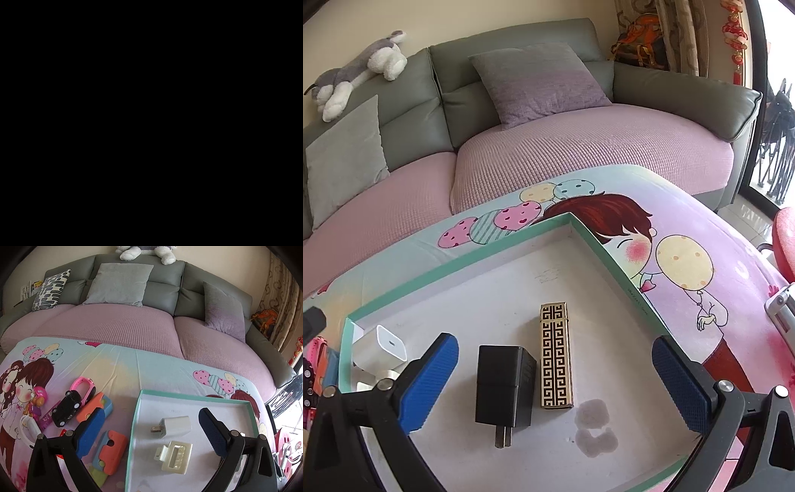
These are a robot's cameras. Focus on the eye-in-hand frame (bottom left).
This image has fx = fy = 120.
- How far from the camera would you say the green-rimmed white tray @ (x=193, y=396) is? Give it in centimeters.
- I'd estimate 21.1cm.
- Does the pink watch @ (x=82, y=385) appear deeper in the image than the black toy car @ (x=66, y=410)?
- yes
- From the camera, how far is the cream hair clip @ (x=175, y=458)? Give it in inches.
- About 5.3in from the camera.
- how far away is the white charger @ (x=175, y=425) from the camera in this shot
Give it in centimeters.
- The depth is 15.3cm.
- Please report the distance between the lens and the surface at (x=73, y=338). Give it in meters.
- About 0.329m from the camera.
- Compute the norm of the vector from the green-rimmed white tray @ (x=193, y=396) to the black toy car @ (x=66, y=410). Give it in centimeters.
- That's roughly 22.9cm.
